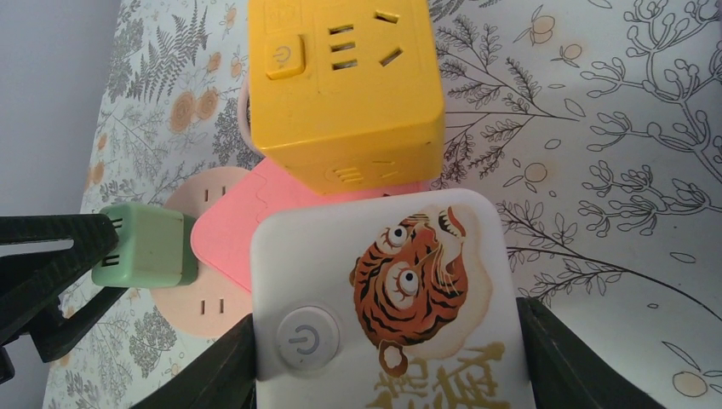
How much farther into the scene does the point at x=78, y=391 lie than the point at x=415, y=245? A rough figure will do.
about 289 millimeters
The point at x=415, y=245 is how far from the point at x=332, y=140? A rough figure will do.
about 45 millimeters
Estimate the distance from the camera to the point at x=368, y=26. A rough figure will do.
about 110 millimeters
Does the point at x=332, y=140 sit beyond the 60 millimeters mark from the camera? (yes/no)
yes
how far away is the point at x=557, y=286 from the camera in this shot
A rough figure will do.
about 147 millimeters
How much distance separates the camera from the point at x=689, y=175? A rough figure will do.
about 130 millimeters
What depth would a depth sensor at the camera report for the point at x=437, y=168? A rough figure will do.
about 141 millimeters
